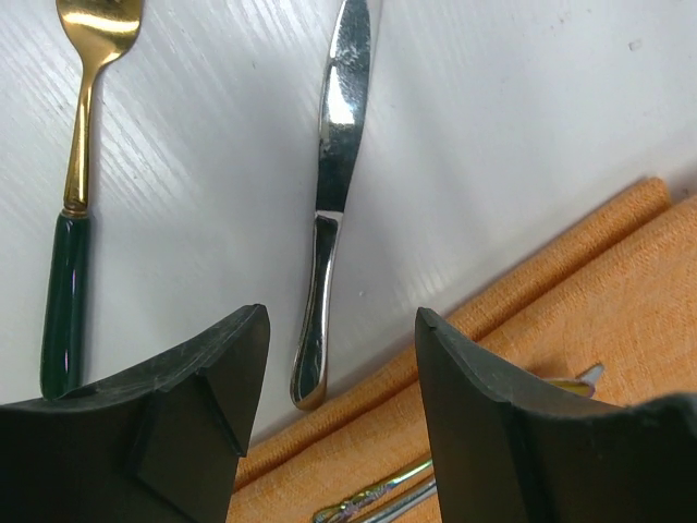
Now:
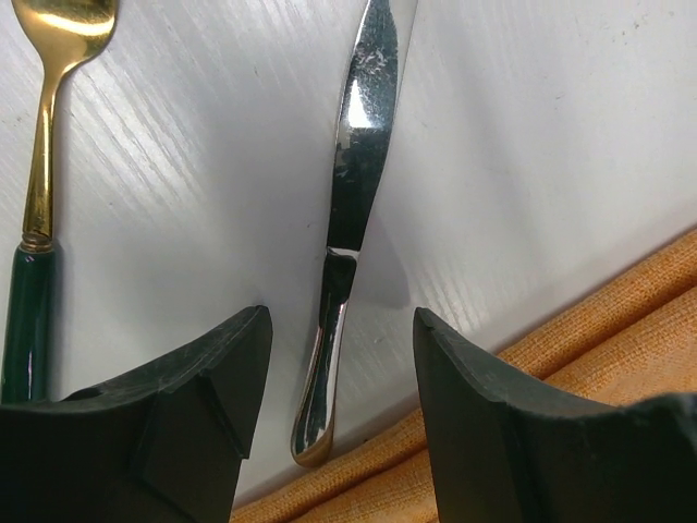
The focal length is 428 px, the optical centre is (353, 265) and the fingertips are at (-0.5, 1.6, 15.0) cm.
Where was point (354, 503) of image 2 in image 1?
[346, 435]
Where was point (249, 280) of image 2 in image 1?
[251, 243]
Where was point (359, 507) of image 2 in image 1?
[351, 437]
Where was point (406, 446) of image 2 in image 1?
[390, 385]
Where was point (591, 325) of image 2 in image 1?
[543, 274]
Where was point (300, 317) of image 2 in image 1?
[295, 269]
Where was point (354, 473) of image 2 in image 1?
[346, 411]
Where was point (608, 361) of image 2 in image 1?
[555, 301]
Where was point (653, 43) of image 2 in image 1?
[577, 35]
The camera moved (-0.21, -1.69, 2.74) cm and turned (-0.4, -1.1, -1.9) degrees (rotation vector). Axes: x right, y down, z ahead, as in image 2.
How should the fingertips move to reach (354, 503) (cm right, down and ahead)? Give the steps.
In image 1: (346, 435)
Lens distortion: small
Corrected for the turn = (346, 435) rotated by (0.4, 1.1, 1.9) degrees = (349, 431)
Parallax in y = 431 - 503 = -72 px
Pixels from centre = 431 - 265 = 166 px
Depth = (focal length * move down - pixels from centre * move ahead) / parallax = (428 * (-1.69) - 166 * 2.74) / (-72) = (-723.32 - 454.84) / (-72) = -1178.16 / (-72) = 16.4 cm
Right of the camera = (x - centre x) * depth / focal length = (354 - 353) * 16.4 / 428 = 0.0 cm
Down from the camera = (y - centre y) * depth / focal length = (503 - 265) * 16.4 / 428 = 9.1 cm
Offset = (right, down, depth) - fingertips = (0.0, 9.1, 16.4) - (-0.5, 1.6, 15.0) = (0.5, 7.5, 1.4) cm
Between the fingers? no
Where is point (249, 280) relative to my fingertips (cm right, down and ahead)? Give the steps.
In image 1: (251, 243)
Lens distortion: small
Corrected for the turn = (251, 243) rotated by (0.4, 1.1, 1.9) degrees = (260, 237)
Parallax in y = 237 - 280 = -43 px
Pixels from centre = 237 - 265 = -28 px
Depth = (focal length * move down - pixels from centre * move ahead) / parallax = (428 * (-1.69) - (-28) * 2.74) / (-43) = (-723.32 - (-76.72)) / (-43) = -646.6 / (-43) = 15.0 cm
Right of the camera = (x - centre x) * depth / focal length = (249 - 353) * 15.0 / 428 = -3.6 cm
Down from the camera = (y - centre y) * depth / focal length = (280 - 265) * 15.0 / 428 = 0.5 cm
Offset = (right, down, depth) - fingertips = (-3.6, 0.5, 15.0) - (-0.5, 1.6, 15.0) = (-3.1, -1.1, 0.0) cm
Between the fingers? maybe
